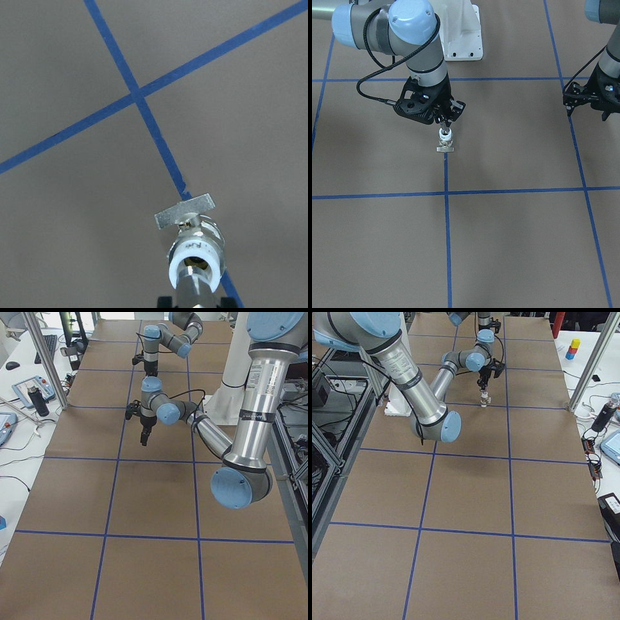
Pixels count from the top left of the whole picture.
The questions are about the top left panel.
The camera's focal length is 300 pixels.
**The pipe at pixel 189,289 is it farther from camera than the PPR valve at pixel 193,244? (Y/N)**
N.

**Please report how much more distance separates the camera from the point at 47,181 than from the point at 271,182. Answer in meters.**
0.048 metres.

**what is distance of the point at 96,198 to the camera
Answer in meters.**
0.307 metres.

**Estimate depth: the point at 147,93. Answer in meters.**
0.292 metres.

